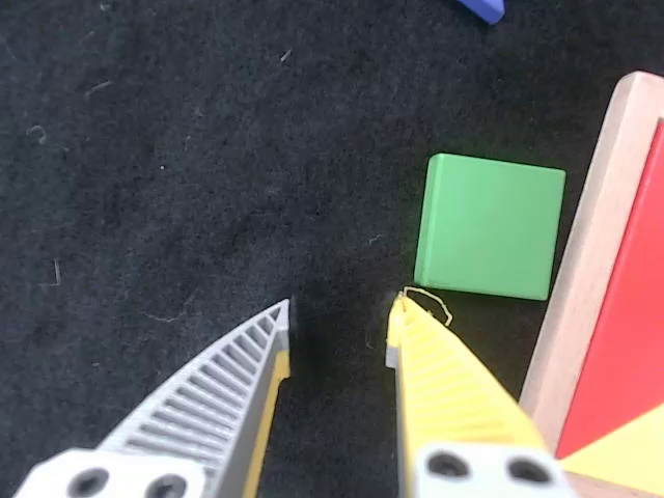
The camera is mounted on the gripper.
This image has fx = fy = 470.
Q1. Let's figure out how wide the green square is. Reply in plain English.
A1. Looks like 35 mm.

